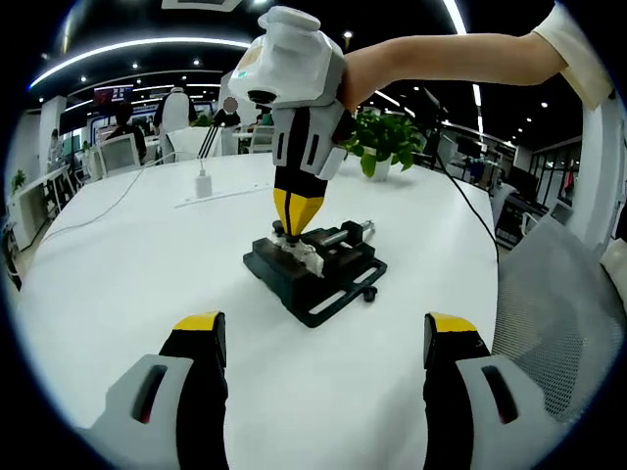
[request] Where along the depth axis is the spot at (454, 210), counting from the camera (centimeters)? Round it. Leave out the unit.
[reply] 63
[request] Tell me the distance from the viewpoint to the spot at (274, 257). Measure in centimeters. Round it. Leave out the unit.
[reply] 21
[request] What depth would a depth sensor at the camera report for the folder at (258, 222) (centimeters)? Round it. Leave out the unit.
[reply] no folder in view
[request] For the log: distance between the potted plant at (387, 137) and the spot at (407, 161) (centimeters)? Round it. Leave out the unit.
[reply] 14
